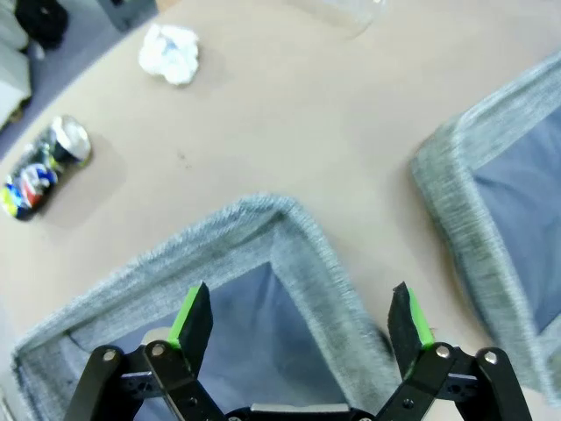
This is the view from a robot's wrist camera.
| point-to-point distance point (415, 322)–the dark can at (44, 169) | 31.6 cm |
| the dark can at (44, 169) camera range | 23.7 cm |
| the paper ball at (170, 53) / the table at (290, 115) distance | 12.2 cm |
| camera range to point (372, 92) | 24.3 cm |
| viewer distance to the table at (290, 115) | 25.0 cm |
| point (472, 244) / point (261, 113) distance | 18.7 cm |
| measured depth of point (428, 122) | 23.4 cm |
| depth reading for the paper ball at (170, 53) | 24.4 cm |
